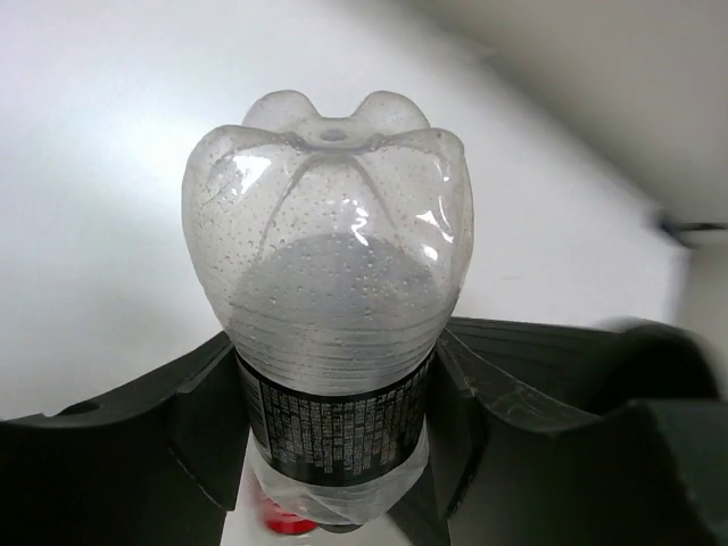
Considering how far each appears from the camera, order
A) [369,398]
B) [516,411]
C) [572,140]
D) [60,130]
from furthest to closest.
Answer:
1. [572,140]
2. [60,130]
3. [369,398]
4. [516,411]

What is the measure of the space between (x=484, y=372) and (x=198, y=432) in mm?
61

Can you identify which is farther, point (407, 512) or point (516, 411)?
point (407, 512)

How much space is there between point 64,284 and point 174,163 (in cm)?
13.1

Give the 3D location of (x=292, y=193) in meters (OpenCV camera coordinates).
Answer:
(-0.013, -0.017, 0.092)

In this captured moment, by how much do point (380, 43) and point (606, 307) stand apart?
1.665 feet

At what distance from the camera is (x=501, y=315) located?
569 millimetres

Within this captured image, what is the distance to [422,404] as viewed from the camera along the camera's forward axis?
0.12 metres

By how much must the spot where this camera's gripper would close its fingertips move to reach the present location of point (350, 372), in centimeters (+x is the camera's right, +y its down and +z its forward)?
(0.4, 0.5, -4.8)

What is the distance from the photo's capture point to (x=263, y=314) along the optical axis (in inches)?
3.81

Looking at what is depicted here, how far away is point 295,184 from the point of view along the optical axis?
0.09 m

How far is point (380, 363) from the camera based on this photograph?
4.02 inches

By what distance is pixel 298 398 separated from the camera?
0.346 ft

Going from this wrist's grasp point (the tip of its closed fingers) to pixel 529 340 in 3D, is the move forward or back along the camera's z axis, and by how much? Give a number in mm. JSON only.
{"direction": "forward", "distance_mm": 176}

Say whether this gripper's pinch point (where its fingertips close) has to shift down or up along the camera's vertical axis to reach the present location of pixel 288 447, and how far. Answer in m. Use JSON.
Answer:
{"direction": "down", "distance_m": 0.028}

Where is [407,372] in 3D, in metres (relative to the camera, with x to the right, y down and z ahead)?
(0.013, 0.023, 0.109)

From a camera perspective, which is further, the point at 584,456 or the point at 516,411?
the point at 516,411

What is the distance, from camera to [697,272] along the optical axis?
85.5 centimetres

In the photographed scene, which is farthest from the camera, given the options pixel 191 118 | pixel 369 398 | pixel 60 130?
pixel 191 118

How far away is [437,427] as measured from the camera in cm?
11.3

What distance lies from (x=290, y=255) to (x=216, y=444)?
47mm

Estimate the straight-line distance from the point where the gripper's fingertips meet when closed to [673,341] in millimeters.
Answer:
258

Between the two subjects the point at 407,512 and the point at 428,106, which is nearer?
the point at 407,512

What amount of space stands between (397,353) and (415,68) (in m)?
0.46

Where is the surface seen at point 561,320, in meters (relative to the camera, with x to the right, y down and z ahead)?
(0.290, 0.060, 0.626)

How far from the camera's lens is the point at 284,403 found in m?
0.11

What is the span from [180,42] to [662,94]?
50.5 centimetres
